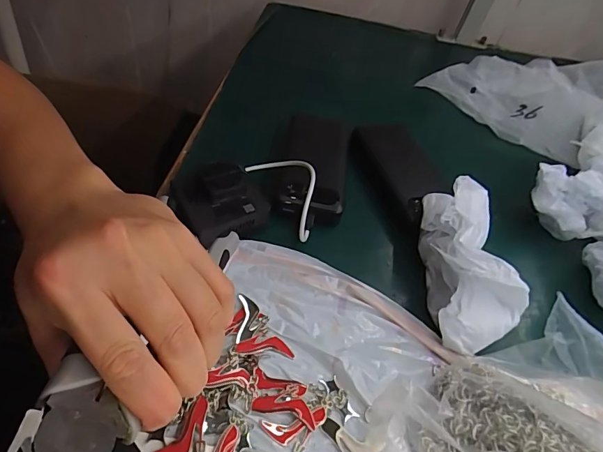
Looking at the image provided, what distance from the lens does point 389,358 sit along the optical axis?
0.335 meters

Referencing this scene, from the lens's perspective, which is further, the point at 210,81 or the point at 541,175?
the point at 210,81

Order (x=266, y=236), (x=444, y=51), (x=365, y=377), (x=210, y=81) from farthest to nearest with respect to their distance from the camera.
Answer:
(x=210, y=81) → (x=444, y=51) → (x=266, y=236) → (x=365, y=377)

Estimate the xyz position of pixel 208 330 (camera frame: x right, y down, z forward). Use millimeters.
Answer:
(-42, 46, 174)

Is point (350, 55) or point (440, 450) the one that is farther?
point (350, 55)

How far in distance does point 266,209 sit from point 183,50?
750 mm

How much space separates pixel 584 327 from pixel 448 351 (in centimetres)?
9.7

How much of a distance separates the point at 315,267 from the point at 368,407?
0.403 feet

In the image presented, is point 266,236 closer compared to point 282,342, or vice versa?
point 282,342

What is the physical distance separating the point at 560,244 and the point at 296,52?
62.9 cm

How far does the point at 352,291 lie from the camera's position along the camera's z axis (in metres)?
0.363

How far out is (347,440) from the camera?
290 millimetres

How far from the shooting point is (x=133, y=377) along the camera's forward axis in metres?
0.141

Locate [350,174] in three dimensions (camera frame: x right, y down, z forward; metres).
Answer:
(0.053, -0.059, 0.461)

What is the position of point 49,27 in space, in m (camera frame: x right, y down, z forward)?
(-0.643, -0.505, 0.952)

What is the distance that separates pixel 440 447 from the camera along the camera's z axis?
0.947ft

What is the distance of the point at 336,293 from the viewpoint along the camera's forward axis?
0.359 m

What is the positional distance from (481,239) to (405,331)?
0.103 meters

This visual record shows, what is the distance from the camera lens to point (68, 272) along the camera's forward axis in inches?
5.53

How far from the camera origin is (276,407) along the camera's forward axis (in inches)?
11.49

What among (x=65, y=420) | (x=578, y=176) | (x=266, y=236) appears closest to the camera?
(x=65, y=420)

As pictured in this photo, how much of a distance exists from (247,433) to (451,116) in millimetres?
505

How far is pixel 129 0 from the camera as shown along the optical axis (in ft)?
2.969
